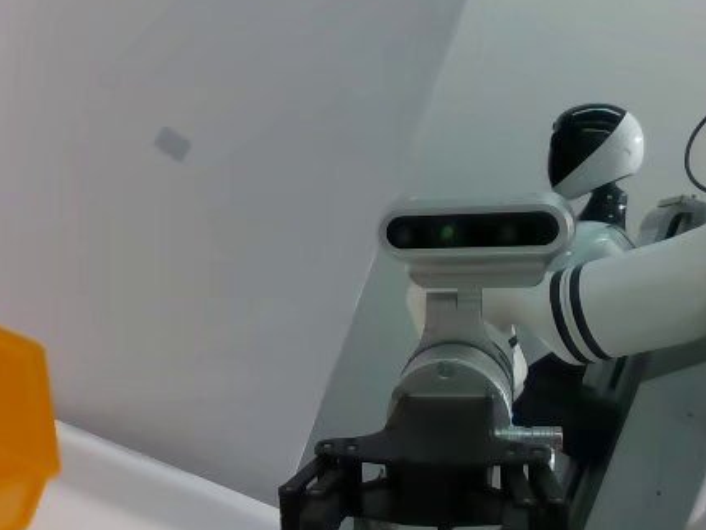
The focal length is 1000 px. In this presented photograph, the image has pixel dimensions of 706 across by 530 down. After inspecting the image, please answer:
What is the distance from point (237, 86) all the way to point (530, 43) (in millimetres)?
1768

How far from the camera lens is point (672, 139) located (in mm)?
2526

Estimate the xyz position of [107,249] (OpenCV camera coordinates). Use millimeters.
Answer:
(-217, -14, 878)

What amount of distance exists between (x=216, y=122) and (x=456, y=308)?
382 mm

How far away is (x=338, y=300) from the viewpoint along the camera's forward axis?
88.1 centimetres

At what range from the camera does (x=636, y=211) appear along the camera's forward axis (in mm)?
2526

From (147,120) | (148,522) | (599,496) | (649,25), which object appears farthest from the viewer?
(649,25)

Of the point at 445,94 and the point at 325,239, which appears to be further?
the point at 445,94

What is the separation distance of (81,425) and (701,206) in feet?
4.88

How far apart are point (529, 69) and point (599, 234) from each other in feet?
2.30

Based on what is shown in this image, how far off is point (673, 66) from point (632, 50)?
0.11 meters

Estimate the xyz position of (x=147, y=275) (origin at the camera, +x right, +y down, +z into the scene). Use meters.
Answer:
(-0.182, 0.009, 0.879)

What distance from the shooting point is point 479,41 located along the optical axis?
251.6 centimetres

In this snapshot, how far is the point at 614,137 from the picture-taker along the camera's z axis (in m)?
2.08

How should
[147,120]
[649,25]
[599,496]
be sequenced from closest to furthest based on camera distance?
[147,120], [599,496], [649,25]

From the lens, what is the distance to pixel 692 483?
6.468ft

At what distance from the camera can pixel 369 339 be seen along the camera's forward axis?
2.48 meters

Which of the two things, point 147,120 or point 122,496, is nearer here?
point 122,496

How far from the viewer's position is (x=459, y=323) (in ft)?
1.87

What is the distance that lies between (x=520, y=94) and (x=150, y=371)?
5.959ft

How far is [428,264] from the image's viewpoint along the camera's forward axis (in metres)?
0.54

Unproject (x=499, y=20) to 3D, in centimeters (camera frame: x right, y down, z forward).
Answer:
(35.8, -60.2, 251.2)

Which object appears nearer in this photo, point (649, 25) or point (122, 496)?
point (122, 496)
